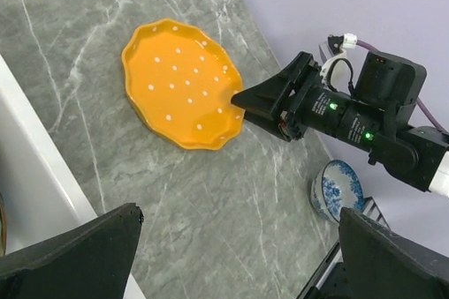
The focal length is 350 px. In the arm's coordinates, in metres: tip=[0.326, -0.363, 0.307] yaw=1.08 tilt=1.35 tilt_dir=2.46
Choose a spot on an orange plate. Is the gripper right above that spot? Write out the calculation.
Orange plate: pixel (182, 79)
Where the gripper would land: (68, 270)
Offset right in the picture ≈ 0.092 m
Offset up in the picture ≈ 0.273 m
Picture right, in the arm's axes = (cos(yaw), sin(yaw)) = (cos(1.08), sin(1.08)) = (0.471, 0.882)
Picture up, in the arm's axes = (-sin(yaw), cos(yaw)) = (-0.882, 0.471)
Move = offset right · picture right + offset up · picture up = 0.092 · (0.471, 0.882) + 0.273 · (-0.882, 0.471) = (-0.197, 0.210) m
New position = tip + move = (0.326, -0.363) + (-0.197, 0.210) = (0.129, -0.153) m
Distance to move = √((-0.197)² + 0.210²) = 0.288 m
Lined up (within 0.02 m)? 0.288 ≥ 0.02, so no
